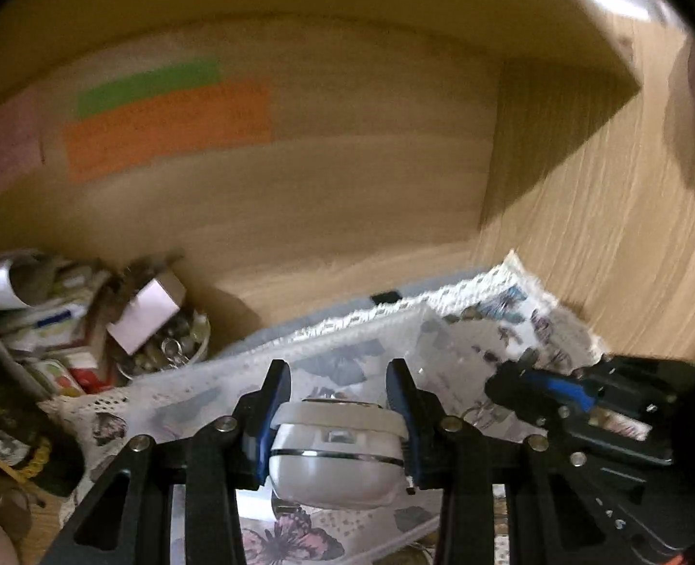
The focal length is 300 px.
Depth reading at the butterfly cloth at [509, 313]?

Its depth is about 36 centimetres.

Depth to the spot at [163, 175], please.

About 23 centimetres from the camera.

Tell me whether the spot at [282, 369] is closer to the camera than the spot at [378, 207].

Yes

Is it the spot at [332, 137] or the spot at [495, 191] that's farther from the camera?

The spot at [495, 191] is deeper.

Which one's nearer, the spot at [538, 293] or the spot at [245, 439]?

the spot at [245, 439]

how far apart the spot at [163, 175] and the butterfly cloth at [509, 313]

About 44 centimetres, straight-line.

